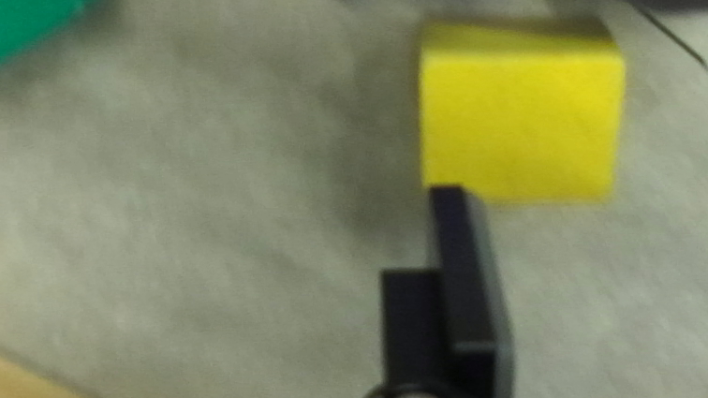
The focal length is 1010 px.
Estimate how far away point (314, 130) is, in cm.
24.6
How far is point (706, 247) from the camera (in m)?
0.260
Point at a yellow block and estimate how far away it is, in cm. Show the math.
Location: (524, 79)
Opposite edges: (422, 112), (621, 109)
Size in pixels = √((621 − 422)² + (112 − 109)²) = 199 px
Physical size ≈ 4.0 cm
Distance from the camera = focal length × physical size ÷ size in pixels = 1010 × 4.0 ÷ 199 = 20.3 cm
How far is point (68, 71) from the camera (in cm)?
24.1
